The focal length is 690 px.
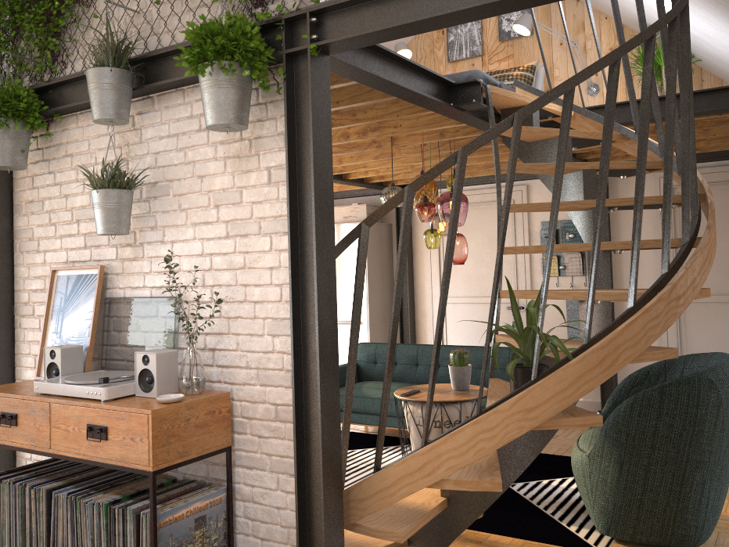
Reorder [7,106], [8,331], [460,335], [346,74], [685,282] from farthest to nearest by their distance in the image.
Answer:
[460,335] → [8,331] → [7,106] → [346,74] → [685,282]

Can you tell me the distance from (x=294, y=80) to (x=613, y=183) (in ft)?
15.7

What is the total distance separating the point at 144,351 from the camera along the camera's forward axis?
2.99m

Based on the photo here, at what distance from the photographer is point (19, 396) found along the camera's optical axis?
124 inches

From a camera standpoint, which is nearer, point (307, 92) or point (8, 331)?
point (307, 92)

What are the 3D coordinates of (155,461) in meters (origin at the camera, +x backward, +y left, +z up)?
(-2.69, 0.80, -0.71)

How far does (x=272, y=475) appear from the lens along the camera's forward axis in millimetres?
2958

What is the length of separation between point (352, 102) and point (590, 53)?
157 inches

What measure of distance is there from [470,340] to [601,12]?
3.61 metres

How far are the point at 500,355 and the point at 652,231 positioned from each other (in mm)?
2049

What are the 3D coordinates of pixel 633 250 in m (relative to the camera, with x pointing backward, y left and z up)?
(-2.80, -1.09, 0.09)

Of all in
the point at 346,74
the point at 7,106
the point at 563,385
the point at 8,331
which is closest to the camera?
the point at 563,385

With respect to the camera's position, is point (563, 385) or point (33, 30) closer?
point (563, 385)

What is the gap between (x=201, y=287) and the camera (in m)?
3.17

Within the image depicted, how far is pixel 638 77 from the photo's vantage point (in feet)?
21.4

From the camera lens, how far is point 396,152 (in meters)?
5.64

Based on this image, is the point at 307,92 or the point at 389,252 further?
the point at 389,252

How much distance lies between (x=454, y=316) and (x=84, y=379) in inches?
201

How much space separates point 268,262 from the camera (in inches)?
116

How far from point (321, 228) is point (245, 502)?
126cm

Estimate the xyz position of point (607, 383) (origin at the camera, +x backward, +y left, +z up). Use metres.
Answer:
(-6.73, -2.35, -1.07)

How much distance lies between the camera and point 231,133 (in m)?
3.05

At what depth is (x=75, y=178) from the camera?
365cm
